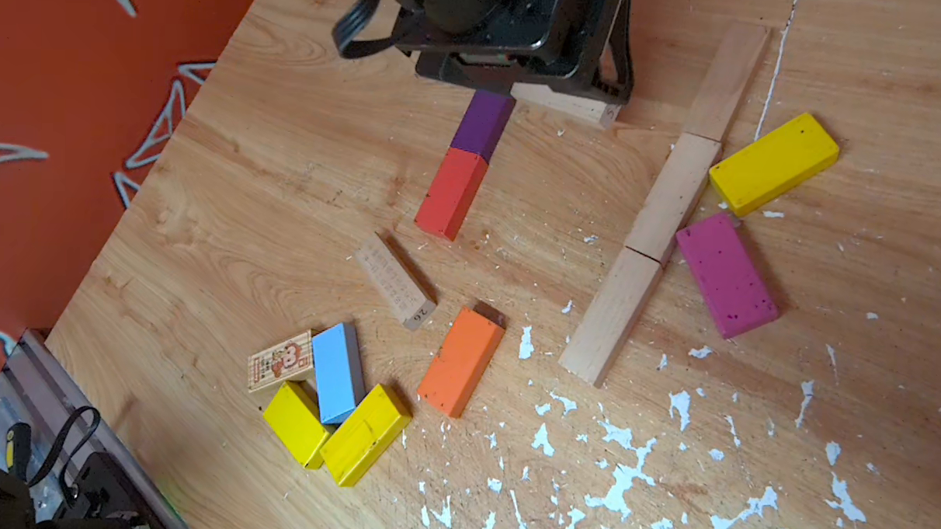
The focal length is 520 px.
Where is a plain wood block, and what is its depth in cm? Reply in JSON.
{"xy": [609, 318], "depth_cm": 29.9}
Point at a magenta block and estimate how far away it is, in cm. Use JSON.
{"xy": [733, 289], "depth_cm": 27.8}
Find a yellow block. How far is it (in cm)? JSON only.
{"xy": [795, 150], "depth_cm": 28.9}
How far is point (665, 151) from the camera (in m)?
0.33
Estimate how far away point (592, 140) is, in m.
0.36
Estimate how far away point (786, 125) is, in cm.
29.5
